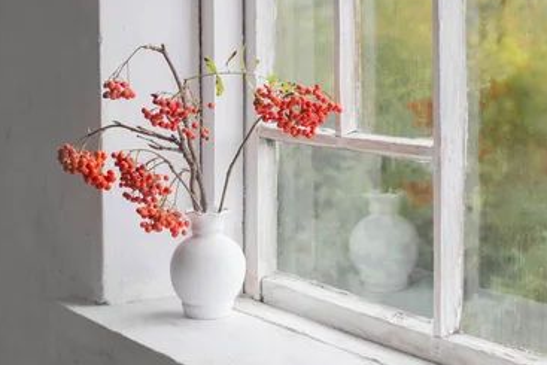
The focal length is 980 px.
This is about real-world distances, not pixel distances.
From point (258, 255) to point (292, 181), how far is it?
0.14 m

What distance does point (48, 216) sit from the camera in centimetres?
177

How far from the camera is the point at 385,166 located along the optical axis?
1376 millimetres

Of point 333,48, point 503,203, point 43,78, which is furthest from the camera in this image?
point 43,78

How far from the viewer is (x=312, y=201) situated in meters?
1.53

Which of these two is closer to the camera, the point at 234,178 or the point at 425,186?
the point at 425,186

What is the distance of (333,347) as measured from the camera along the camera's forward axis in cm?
136

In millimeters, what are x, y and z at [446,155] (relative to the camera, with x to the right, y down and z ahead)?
(219, -34, 1243)

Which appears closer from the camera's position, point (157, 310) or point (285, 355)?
point (285, 355)

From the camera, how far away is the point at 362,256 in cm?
143

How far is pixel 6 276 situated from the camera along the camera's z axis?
1.95 metres

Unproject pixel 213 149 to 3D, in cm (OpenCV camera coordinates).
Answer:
(-10, -5, 163)

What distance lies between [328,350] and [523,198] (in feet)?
1.16

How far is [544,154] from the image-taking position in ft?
3.75

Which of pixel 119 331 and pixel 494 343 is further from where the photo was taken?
pixel 119 331

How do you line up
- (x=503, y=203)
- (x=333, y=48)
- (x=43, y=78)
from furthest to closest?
(x=43, y=78) → (x=333, y=48) → (x=503, y=203)

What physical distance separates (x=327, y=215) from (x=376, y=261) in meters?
0.13

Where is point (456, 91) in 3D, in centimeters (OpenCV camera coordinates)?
(23, -12, 124)

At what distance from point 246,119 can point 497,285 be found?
60cm

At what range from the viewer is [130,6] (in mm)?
1604

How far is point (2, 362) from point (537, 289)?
3.95 ft

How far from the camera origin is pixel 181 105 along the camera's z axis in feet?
4.84

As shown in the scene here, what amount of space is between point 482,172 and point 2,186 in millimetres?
1071
